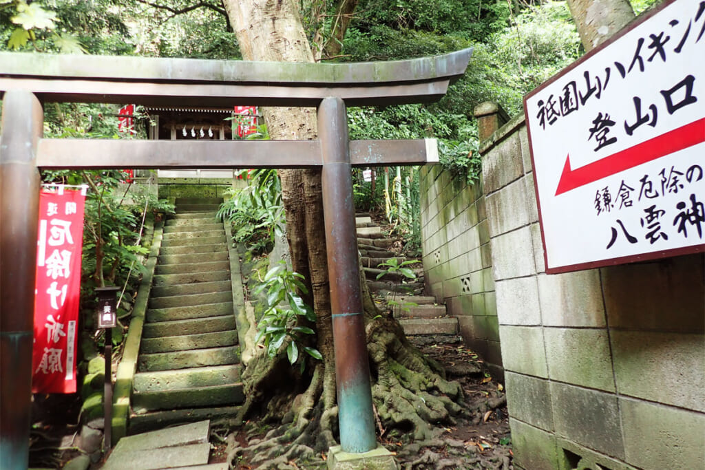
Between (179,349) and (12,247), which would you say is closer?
(12,247)

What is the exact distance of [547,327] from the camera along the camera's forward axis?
10.1 ft

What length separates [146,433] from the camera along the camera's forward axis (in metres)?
5.48

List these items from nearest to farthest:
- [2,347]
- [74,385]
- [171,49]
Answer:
[2,347]
[74,385]
[171,49]

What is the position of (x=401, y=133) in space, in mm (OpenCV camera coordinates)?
(980, -2029, 8672)

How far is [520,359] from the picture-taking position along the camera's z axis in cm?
339

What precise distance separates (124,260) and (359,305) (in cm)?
638

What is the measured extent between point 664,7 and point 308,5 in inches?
262

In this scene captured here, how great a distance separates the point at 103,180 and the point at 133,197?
2429 millimetres

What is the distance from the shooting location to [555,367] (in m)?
2.99

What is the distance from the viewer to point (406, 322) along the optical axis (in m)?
7.38

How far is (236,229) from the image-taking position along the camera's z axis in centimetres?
1128

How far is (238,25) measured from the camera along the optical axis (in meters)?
5.32

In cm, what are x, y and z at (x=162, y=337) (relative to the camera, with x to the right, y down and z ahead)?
(-322, 174, 739)

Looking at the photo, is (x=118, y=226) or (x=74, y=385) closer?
(x=74, y=385)

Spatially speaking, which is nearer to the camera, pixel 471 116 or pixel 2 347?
pixel 2 347

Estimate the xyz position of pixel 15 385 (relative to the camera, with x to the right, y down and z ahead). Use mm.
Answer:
(-2467, 1099, 3188)

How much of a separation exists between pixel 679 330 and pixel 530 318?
1198mm

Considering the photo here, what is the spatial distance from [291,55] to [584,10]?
2989 millimetres

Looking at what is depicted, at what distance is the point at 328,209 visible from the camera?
3738mm

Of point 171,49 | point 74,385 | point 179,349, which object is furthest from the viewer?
point 171,49

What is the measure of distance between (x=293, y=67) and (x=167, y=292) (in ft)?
21.0

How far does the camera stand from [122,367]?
20.8 ft
